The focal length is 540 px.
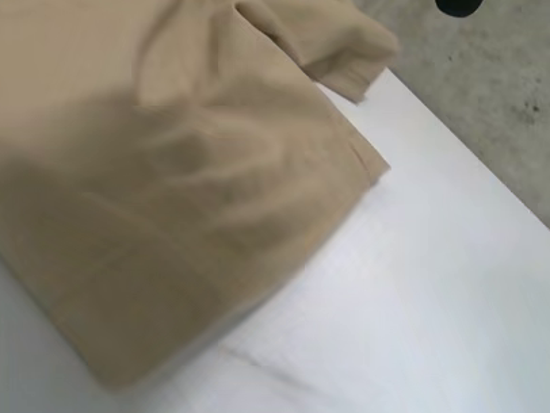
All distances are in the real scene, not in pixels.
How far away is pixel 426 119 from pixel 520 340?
0.293 m

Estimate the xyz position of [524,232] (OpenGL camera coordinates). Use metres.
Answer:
(0.232, -0.023, -0.530)

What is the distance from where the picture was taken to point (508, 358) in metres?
0.318

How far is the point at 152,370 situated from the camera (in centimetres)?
16.0

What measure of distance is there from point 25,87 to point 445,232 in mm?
293

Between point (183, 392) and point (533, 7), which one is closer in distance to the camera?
point (183, 392)

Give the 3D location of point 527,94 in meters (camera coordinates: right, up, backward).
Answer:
(0.269, 0.121, -0.595)

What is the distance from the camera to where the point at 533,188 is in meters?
0.615

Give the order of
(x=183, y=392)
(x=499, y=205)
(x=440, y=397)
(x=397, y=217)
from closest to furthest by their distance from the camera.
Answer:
(x=183, y=392), (x=440, y=397), (x=397, y=217), (x=499, y=205)

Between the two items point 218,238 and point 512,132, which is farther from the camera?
point 512,132

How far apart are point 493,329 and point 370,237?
94mm

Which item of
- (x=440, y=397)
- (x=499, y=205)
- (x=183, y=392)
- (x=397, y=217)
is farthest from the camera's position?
(x=499, y=205)

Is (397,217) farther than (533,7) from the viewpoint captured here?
No

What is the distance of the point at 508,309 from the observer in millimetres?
366

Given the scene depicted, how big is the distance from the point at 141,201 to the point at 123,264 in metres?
0.029

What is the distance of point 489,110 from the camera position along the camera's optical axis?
0.617 m

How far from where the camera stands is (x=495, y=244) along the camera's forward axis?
44.4 centimetres

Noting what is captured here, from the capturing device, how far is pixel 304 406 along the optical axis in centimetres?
19.0

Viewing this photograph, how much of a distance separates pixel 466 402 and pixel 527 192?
419mm

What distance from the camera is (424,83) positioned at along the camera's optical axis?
64.3 cm

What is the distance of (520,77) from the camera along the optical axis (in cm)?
59.4

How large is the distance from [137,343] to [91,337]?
1.5 centimetres

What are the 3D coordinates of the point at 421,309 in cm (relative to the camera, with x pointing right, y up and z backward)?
(7.5, -5.2, -28.9)
